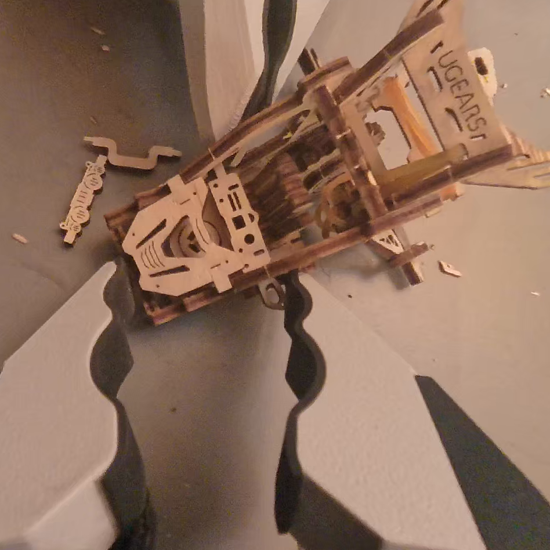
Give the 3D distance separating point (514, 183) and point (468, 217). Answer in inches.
3.1 in
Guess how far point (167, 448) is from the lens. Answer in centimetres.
13.9 cm
